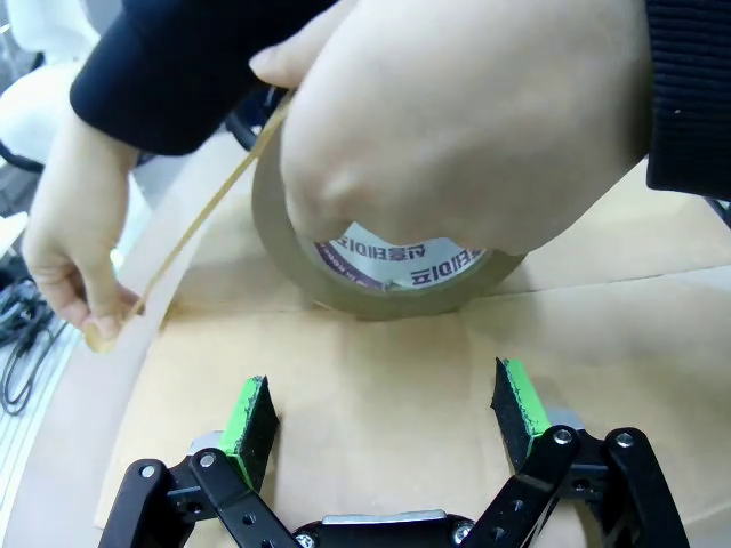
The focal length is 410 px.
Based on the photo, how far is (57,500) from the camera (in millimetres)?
232

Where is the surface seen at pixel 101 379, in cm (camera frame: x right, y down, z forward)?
(-24.2, 8.8, 32.0)

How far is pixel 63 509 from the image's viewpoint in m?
0.23

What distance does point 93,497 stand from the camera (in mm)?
235

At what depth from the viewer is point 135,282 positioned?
0.41 metres

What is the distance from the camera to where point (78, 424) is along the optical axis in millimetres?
286

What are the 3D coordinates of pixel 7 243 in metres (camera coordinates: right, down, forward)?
(-0.807, -0.090, 0.681)

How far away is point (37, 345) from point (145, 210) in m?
0.32

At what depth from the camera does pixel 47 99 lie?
1.338 feet

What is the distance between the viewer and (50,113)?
41.7cm

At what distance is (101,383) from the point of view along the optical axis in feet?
1.04

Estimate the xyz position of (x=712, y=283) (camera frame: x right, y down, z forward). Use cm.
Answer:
(18.3, 0.0, 16.6)

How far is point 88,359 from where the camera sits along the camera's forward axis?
342mm
